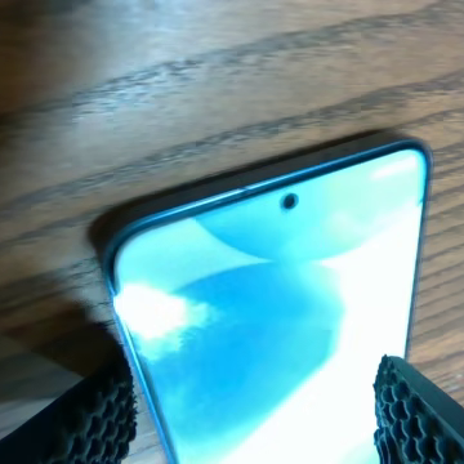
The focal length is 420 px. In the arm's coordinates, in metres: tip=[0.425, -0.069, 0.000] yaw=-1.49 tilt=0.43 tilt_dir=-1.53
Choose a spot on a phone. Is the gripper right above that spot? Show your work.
Phone: at (258, 259)
Going straight down, the gripper lands at: (226, 367)
Offset right in the image ≈ 0.007 m
Offset up in the image ≈ 0.029 m
Image right, in the arm's axes = (cos(yaw), sin(yaw)) = (cos(-1.49), sin(-1.49)) = (0.081, -0.997)
Image up, in the arm's axes = (-sin(yaw), cos(yaw)) = (0.997, 0.081)
Move = offset right · image right + offset up · image up = 0.007 · (0.081, -0.997) + 0.029 · (0.997, 0.081) = (0.029, -0.005) m
Target = tip + move = (0.425, -0.069) + (0.029, -0.005) = (0.454, -0.074) m
Length of the move = √(0.029² + (-0.005)²) = 0.029 m
Lined up (within 0.02 m)? 0.029 ≥ 0.02, so no
